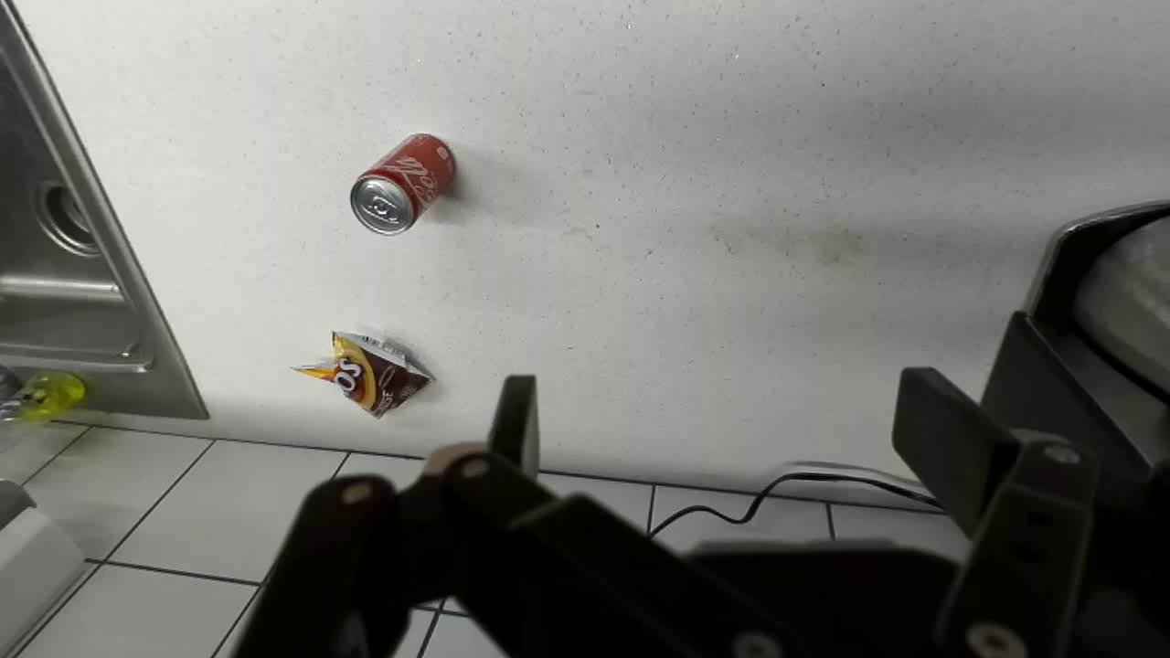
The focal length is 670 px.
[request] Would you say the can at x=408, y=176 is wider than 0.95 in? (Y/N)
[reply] Y
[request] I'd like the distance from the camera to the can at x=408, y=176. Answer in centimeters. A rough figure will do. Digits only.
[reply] 55
